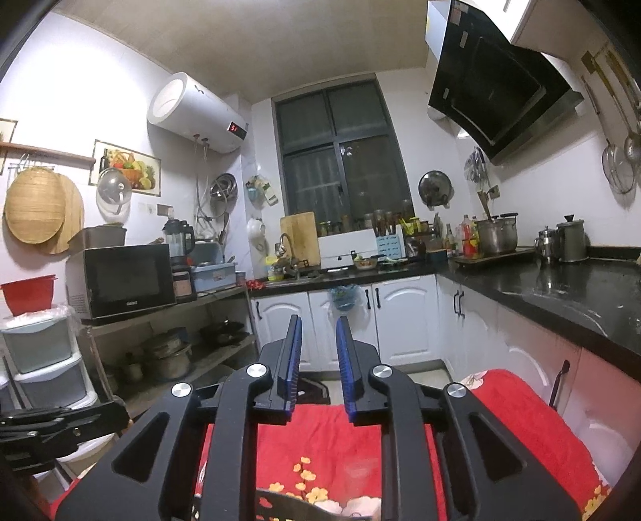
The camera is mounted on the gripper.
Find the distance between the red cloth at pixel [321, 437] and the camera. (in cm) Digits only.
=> 35.8
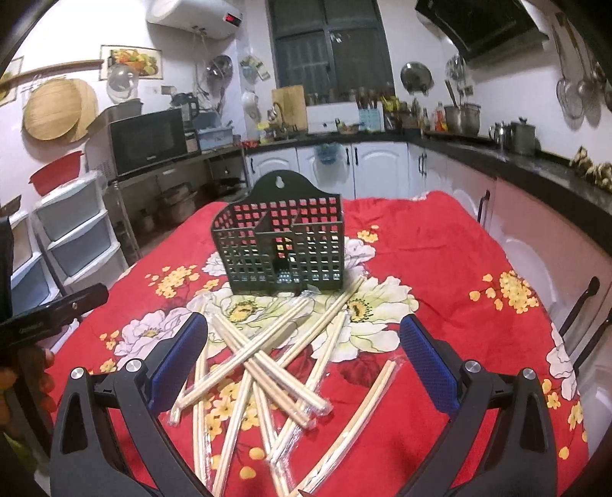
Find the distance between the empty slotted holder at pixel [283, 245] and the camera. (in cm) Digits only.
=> 32.4
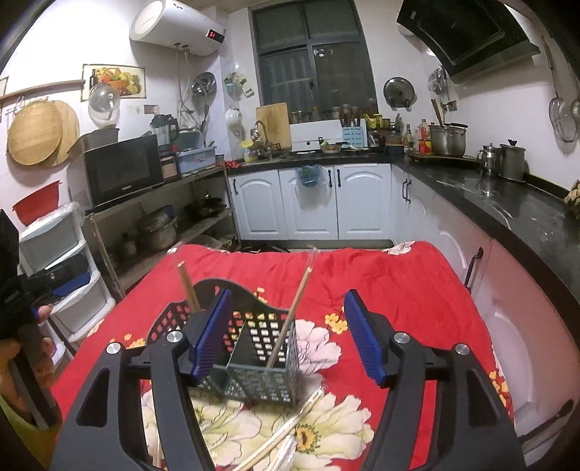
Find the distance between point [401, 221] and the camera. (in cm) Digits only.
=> 121.8
